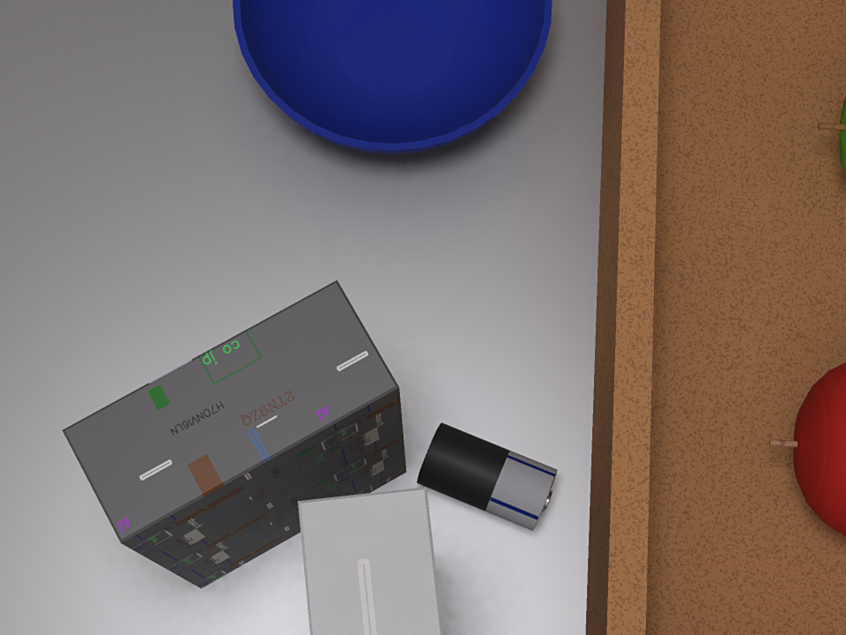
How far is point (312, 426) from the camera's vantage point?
45.9 centimetres

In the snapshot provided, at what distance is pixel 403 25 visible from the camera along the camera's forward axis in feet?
2.194

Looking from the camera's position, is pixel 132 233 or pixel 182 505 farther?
pixel 132 233

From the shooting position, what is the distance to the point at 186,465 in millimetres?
456

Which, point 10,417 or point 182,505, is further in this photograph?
point 10,417

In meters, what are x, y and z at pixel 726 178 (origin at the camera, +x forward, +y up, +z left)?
(0.651, 0.059, -0.128)

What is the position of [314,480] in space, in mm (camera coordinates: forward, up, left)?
(527, -56, 37)

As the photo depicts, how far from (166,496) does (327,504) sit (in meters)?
0.053

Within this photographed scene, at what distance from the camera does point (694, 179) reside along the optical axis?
0.650 metres

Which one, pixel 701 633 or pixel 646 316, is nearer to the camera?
pixel 646 316

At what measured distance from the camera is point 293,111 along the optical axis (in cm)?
61.7

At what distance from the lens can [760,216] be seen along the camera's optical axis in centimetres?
64.6

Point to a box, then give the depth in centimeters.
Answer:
[246,439], 45.8 centimeters

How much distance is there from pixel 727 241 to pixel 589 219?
0.190 ft

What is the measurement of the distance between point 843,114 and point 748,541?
0.572 ft

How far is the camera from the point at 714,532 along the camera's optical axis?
0.613 m

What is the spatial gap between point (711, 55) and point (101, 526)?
0.324 meters

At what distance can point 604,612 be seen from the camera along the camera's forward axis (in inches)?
21.46
